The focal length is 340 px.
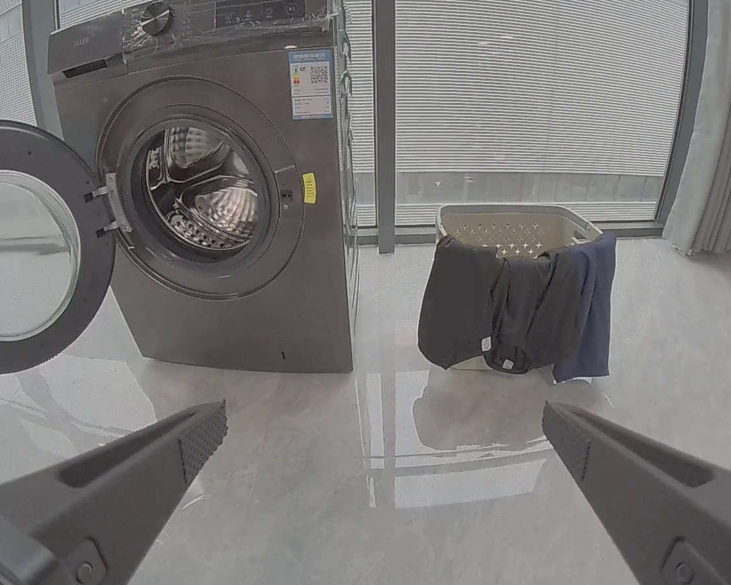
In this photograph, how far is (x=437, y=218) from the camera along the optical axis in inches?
30.80

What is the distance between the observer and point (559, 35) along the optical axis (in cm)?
98.9

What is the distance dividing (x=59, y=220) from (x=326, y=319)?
565 mm

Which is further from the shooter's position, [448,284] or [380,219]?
[380,219]

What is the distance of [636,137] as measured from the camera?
1214 millimetres

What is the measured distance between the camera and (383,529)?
0.547 meters

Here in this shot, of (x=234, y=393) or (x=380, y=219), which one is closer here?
(x=234, y=393)

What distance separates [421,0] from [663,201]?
1.539m

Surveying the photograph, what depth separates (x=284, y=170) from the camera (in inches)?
22.02

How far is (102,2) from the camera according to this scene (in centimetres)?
86.1

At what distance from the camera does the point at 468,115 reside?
119.4 centimetres

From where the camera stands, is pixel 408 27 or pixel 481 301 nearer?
pixel 481 301

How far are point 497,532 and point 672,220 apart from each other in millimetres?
1578

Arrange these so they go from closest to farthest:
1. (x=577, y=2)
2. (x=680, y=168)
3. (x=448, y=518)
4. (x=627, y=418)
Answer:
(x=448, y=518), (x=627, y=418), (x=577, y=2), (x=680, y=168)

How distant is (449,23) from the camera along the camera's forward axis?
3.264ft

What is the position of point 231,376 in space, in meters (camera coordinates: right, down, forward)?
(-0.340, 0.222, 0.848)

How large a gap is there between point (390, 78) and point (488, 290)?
796 millimetres

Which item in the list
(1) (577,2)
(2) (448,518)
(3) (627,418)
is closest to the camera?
(2) (448,518)

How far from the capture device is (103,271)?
23.81 inches

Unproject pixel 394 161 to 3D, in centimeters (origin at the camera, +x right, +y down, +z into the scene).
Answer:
(10.3, -46.3, 115.1)

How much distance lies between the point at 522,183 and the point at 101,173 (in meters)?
1.489

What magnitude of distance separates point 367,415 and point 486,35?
1.335 m

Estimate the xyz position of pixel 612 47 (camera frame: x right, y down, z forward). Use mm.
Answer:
(1054, -992, 994)
